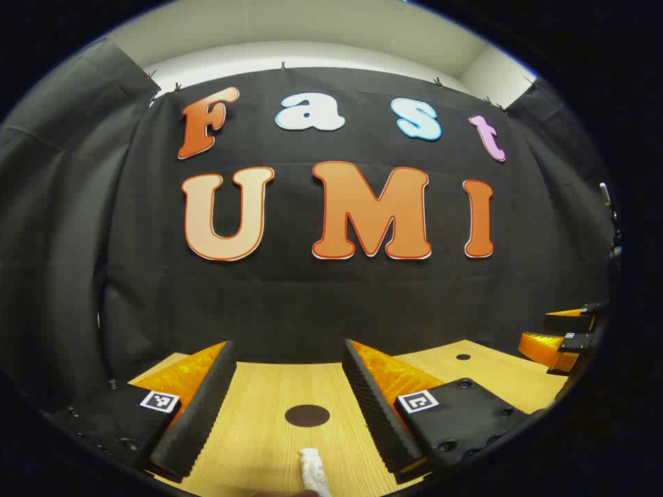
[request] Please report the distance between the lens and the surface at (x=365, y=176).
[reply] 64.3 cm.
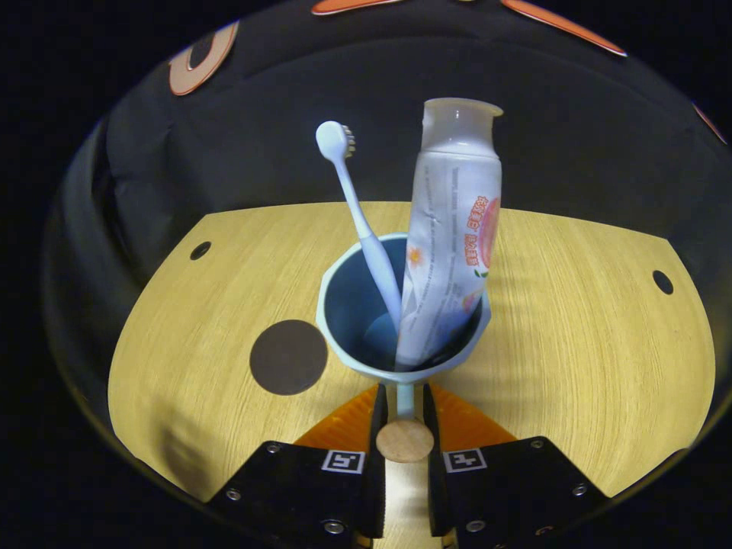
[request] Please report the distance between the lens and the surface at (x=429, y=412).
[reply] 10.2 cm.
